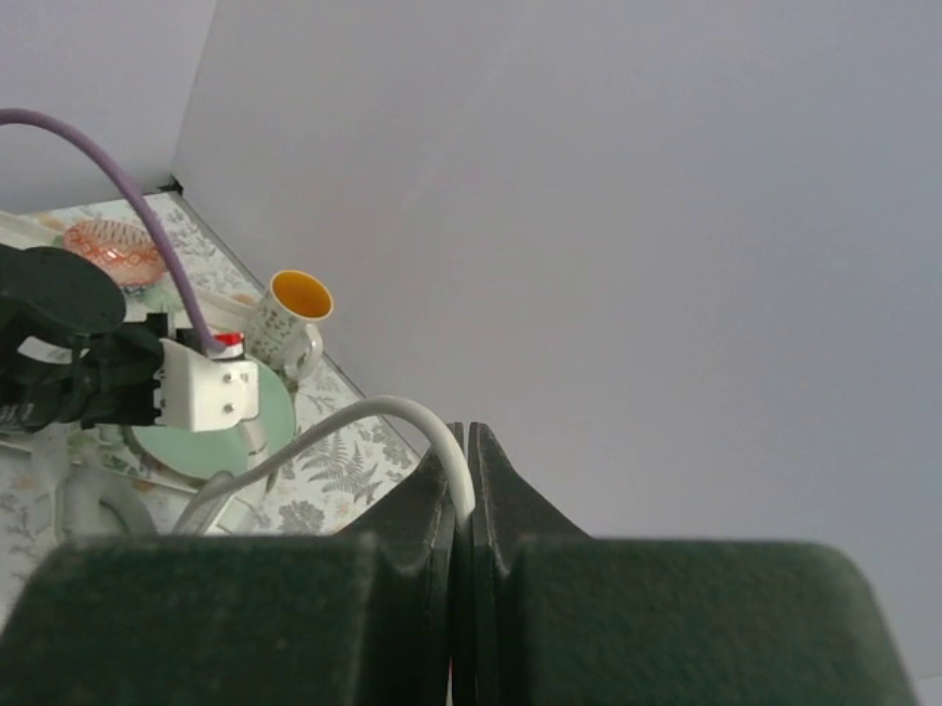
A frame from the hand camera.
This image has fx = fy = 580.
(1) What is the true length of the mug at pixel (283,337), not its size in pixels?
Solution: 135mm.
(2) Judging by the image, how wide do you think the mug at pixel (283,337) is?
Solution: 94mm.
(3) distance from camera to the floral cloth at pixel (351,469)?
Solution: 794mm.
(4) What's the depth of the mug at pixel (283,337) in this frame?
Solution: 763mm.
